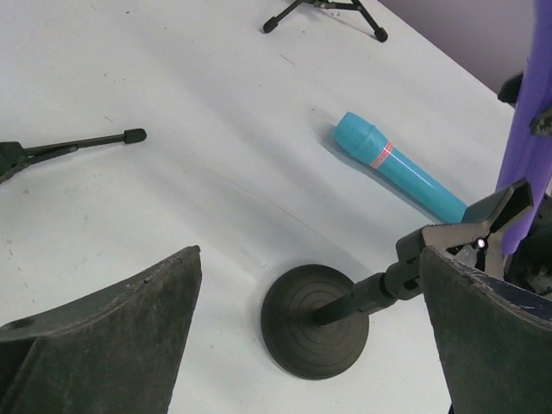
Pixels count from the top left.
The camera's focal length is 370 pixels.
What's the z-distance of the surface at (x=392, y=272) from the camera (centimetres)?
It's 21 centimetres away.

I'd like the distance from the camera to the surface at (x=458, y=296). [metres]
It's roughly 0.10 metres from the lens.

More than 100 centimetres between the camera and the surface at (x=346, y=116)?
no

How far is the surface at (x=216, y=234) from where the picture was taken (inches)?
It's about 15 inches away.

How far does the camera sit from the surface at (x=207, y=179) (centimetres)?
40 centimetres or so.

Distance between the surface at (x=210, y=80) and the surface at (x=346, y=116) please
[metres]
I get 0.17 metres.

